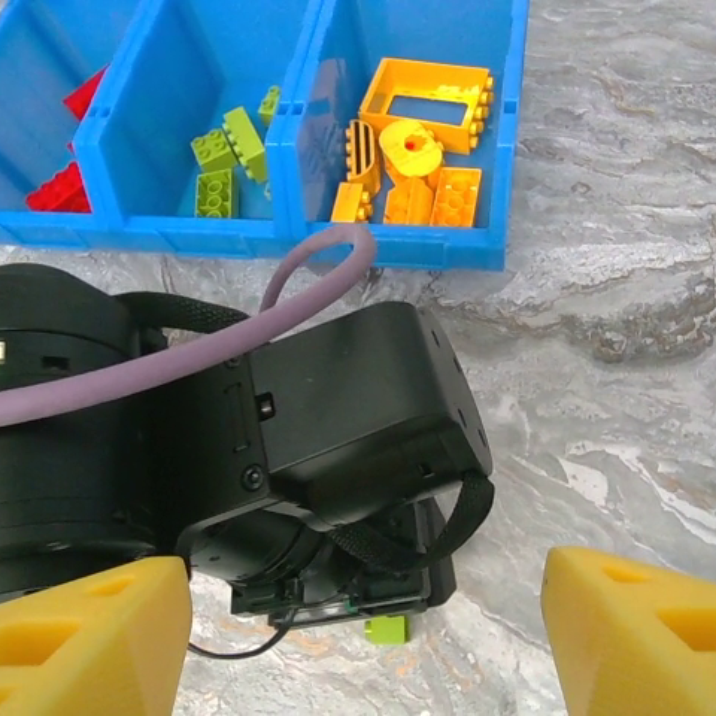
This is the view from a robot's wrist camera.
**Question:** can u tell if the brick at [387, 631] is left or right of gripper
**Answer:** right

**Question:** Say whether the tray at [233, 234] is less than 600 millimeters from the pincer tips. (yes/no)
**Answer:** yes

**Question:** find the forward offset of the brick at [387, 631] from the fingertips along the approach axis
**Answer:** approximately 168 millimeters

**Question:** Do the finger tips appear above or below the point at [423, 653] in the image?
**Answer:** above

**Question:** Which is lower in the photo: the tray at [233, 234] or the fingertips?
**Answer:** the fingertips

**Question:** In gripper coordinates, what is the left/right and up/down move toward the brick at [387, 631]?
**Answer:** right by 16 millimeters / down by 215 millimeters

